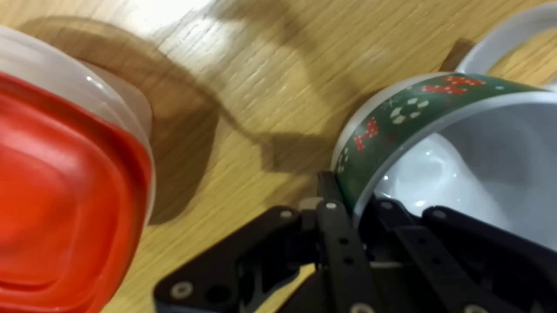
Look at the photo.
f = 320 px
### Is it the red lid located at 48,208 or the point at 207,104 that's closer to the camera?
The red lid located at 48,208 is closer to the camera.

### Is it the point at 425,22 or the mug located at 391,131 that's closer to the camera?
The mug located at 391,131 is closer to the camera.

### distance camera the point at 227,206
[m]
That's 0.229 metres.

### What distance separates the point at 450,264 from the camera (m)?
0.087 metres.

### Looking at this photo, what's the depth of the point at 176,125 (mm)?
Roughly 201 millimetres from the viewpoint.

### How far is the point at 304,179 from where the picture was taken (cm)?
It's 22.3 centimetres away.

